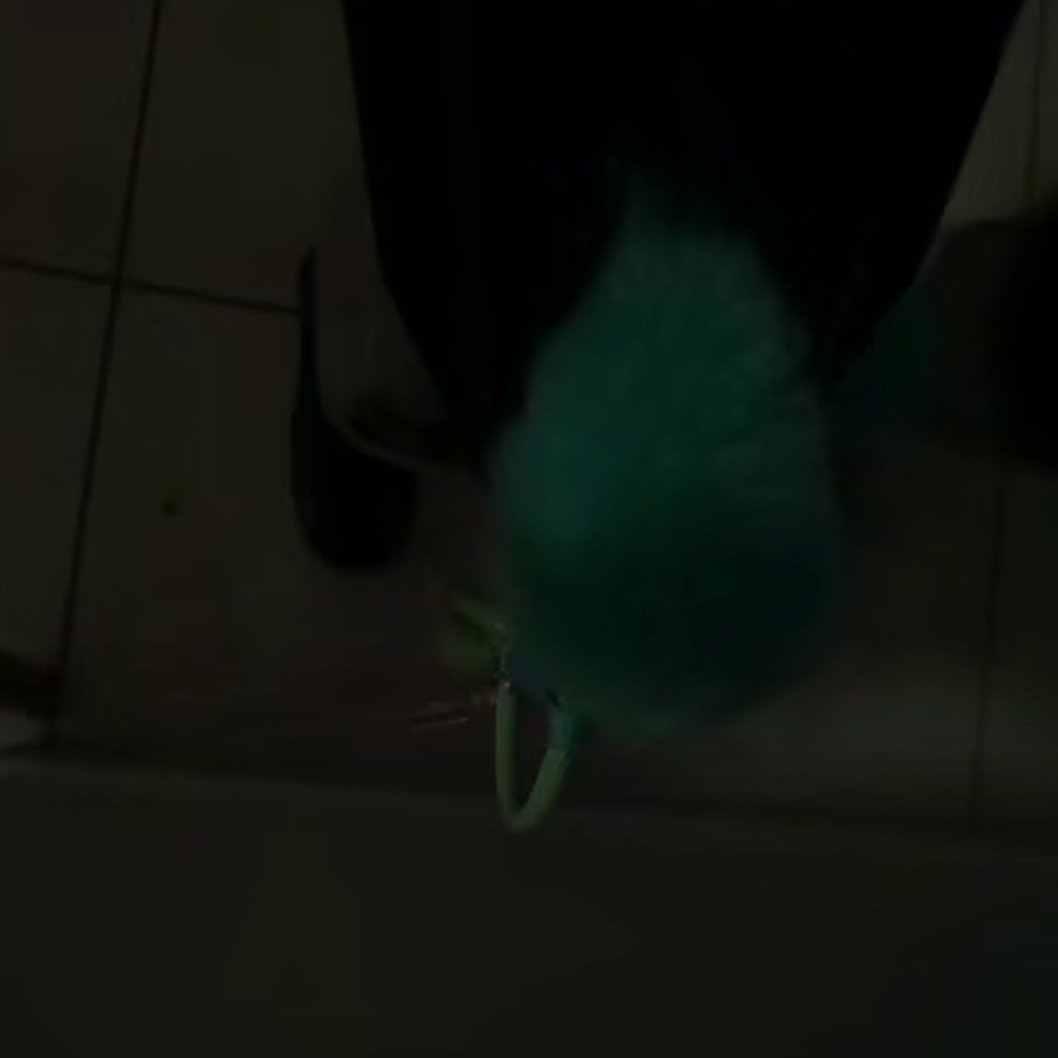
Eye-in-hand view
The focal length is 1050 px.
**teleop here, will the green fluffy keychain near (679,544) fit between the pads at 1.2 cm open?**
no

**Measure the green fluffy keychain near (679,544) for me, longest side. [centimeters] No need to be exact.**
4 cm

